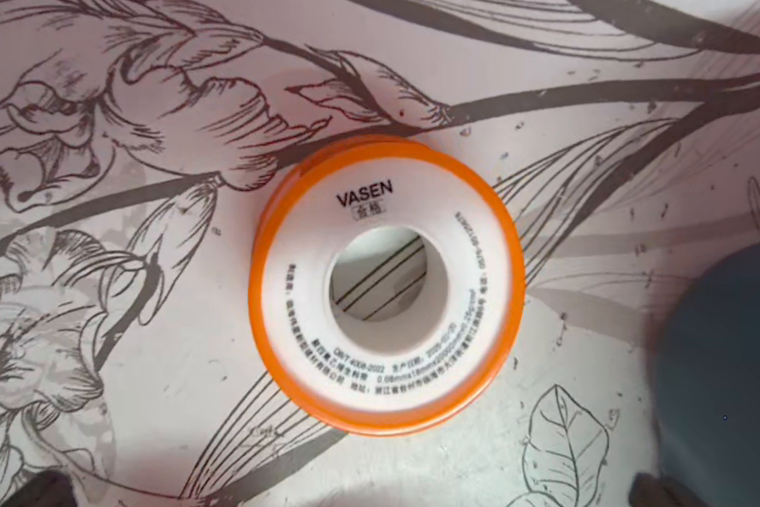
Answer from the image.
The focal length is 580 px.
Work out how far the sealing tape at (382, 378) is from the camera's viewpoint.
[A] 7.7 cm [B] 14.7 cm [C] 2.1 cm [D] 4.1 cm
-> [B]
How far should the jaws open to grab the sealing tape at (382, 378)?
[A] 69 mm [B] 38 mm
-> [A]
